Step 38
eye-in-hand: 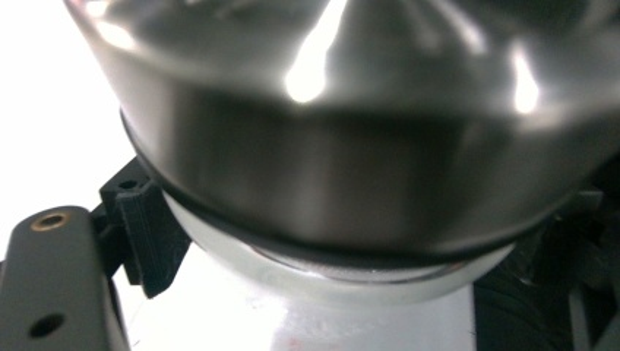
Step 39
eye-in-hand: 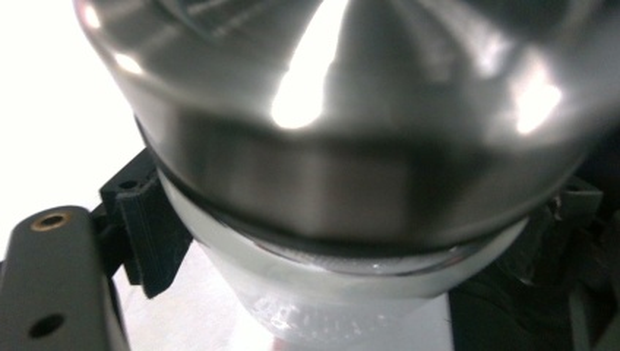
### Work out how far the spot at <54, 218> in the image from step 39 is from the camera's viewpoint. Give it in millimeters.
70

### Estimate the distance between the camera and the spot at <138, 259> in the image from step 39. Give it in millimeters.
78

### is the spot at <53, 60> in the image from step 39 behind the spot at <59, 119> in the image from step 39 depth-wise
yes

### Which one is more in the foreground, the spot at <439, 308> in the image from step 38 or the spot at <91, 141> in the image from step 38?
spot at <439, 308> in the image from step 38

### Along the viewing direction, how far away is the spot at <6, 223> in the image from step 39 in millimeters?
209

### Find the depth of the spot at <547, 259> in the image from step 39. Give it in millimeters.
76

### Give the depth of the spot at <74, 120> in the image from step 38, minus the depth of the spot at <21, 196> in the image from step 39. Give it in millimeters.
35

